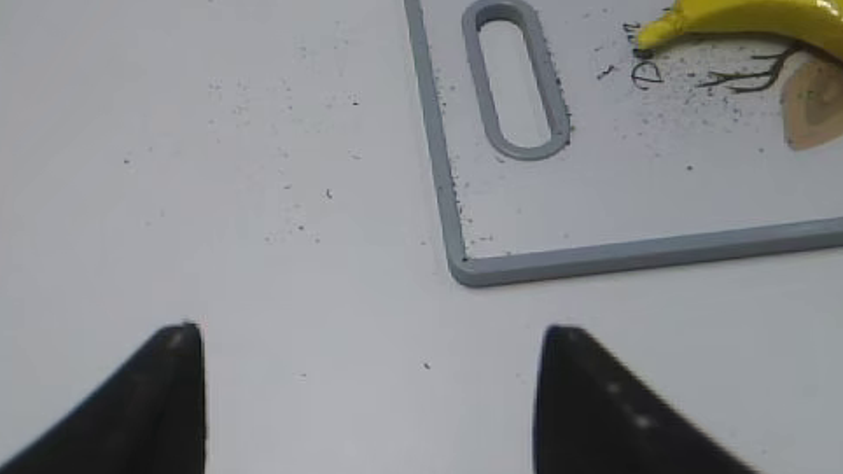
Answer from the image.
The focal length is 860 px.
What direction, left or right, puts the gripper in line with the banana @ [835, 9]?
Right
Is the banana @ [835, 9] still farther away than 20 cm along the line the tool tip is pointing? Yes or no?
Yes
